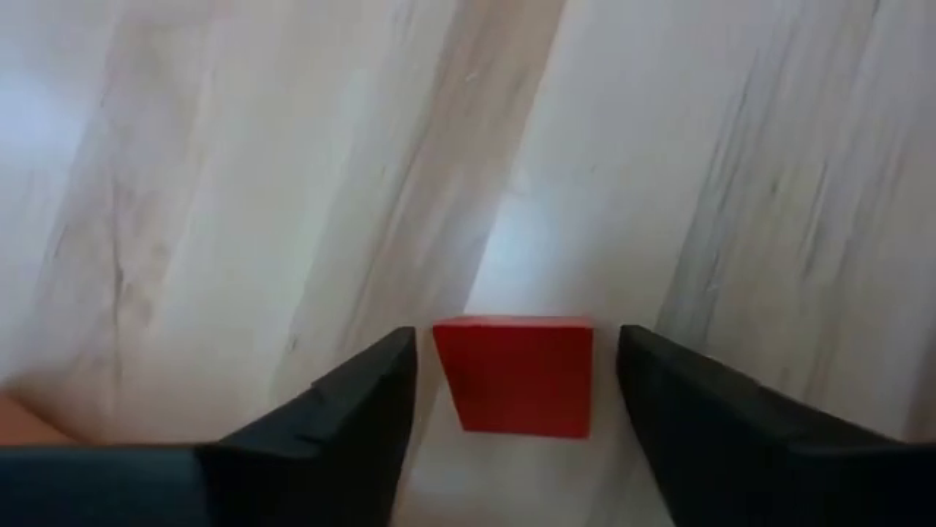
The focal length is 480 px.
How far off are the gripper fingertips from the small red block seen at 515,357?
0.005 metres
